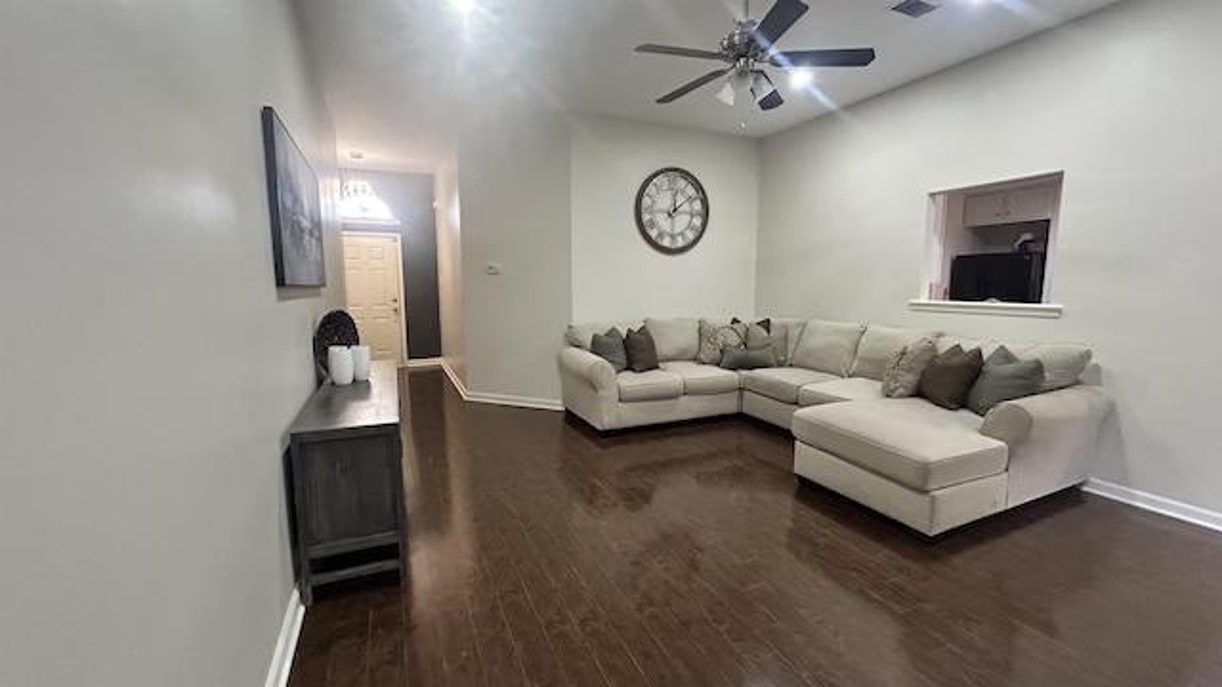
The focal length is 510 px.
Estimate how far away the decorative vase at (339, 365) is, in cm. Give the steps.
Endpoints: (339, 345), (342, 385)
Real size ≈ 22.9 cm
Apparent size = √((342 - 339)² + (385 - 345)²) = 40 px
Depth = focal length · real size / apparent size = 510 · 22.9 / 40 = 292.0 cm
